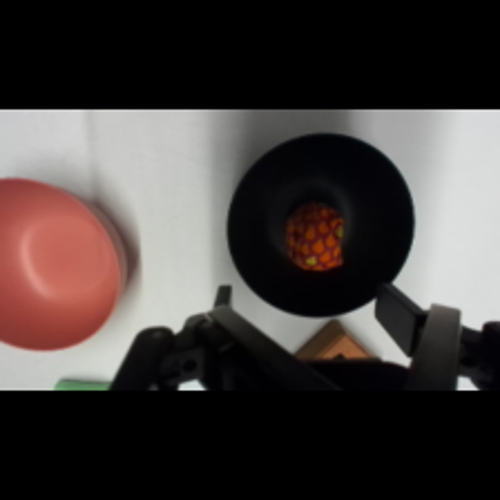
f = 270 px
The pink-red bowl at (50,273) reaches the black bowl at (260,195) after moving, by the camera's directions, 25.0 centimetres to the right, 8.8 centimetres up and 2.7 centimetres back.
To place the red ball at the pink-red bowl at (50,273), the robot would have to move it horizontally to the left in the image.
